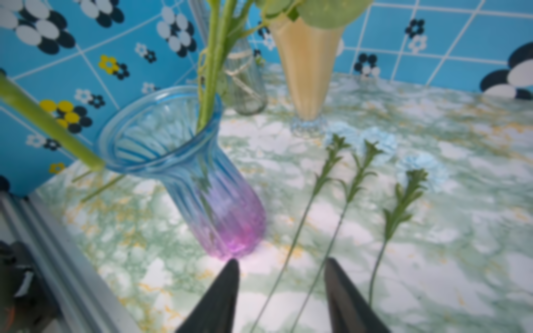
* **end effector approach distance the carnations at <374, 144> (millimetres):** 259
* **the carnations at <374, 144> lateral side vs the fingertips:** right
